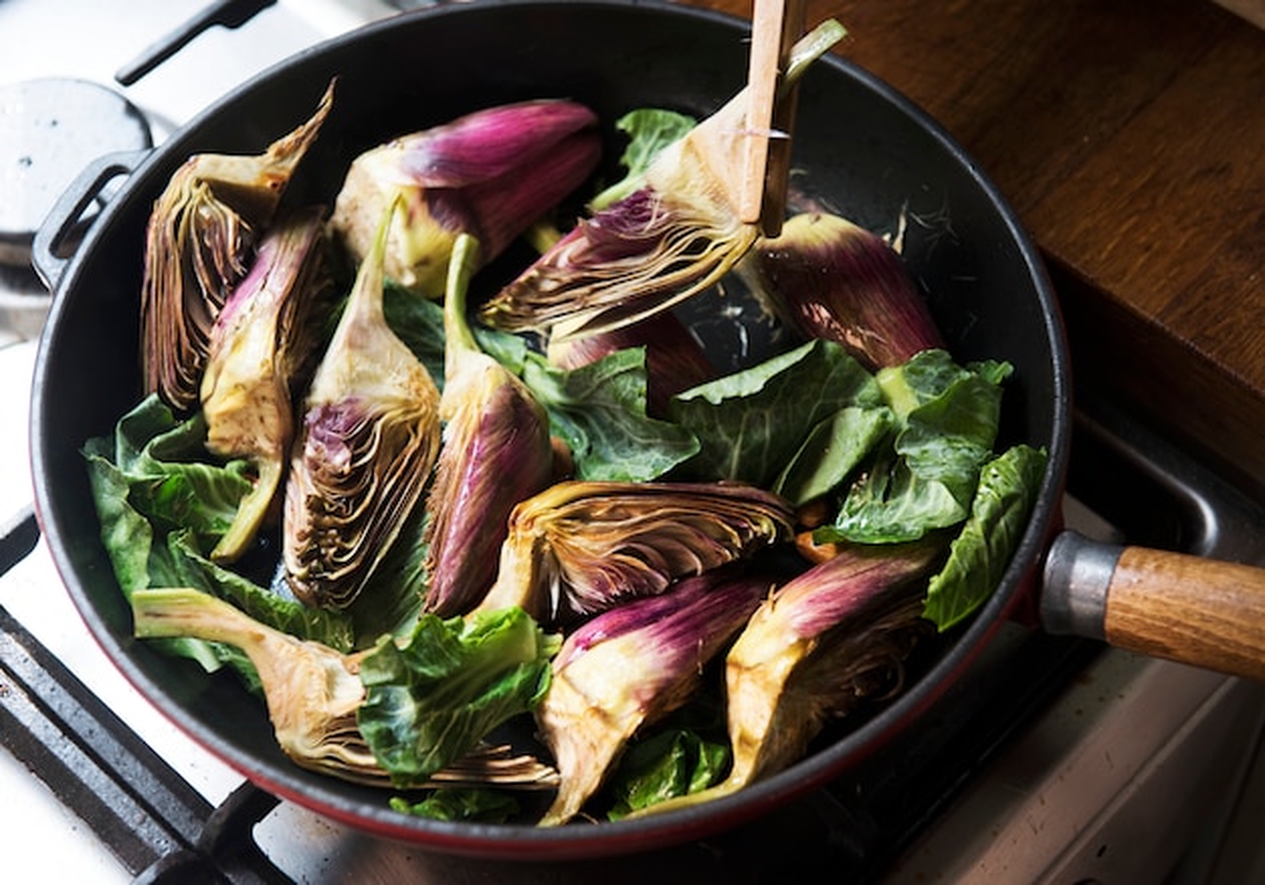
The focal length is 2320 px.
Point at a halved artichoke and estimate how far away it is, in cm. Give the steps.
Position in the image: (356, 449)
Edge pixels: (328, 607), (393, 207)
Apparent size = sqrt((393 - 328)**2 + (607 - 207)**2) = 405 px
True size ~ 11.0 cm
Depth = focal length * true size / apparent size = 2320 * 11.0 / 405 = 63.0 cm
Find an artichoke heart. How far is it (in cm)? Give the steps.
Position in the image: (330, 698)
Edge pixels: (132, 601), (548, 787)
Apparent size = sqrt((548 - 132)**2 + (787 - 601)**2) = 456 px
True size ~ 11.5 cm
Depth = focal length * true size / apparent size = 2320 * 11.5 / 456 = 58.5 cm
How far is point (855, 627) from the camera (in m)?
0.590
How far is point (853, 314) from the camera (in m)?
0.649
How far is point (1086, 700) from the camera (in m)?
0.619
